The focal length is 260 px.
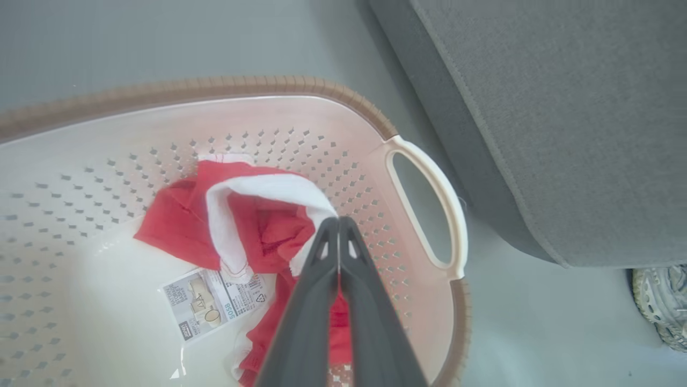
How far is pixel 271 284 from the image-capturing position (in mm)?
287

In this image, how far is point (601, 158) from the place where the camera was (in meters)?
0.222

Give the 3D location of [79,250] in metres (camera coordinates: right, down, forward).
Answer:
(-0.233, 0.041, 0.217)

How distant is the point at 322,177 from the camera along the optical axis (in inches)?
9.66

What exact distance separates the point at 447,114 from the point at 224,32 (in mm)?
318

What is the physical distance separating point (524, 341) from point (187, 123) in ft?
2.069

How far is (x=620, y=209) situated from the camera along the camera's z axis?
9.07 inches

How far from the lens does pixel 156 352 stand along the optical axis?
0.235 m

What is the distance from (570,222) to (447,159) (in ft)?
0.511

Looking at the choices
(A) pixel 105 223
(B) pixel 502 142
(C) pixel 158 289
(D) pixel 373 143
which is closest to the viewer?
(D) pixel 373 143

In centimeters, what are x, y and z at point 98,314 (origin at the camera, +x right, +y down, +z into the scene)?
(-22.1, 9.9, 22.1)

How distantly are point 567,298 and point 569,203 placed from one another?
0.410 metres

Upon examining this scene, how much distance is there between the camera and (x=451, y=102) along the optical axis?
1.007ft

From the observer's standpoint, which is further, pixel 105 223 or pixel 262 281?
pixel 262 281

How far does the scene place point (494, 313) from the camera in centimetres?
46.3

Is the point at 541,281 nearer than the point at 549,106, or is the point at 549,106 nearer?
the point at 549,106

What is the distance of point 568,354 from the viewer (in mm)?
542
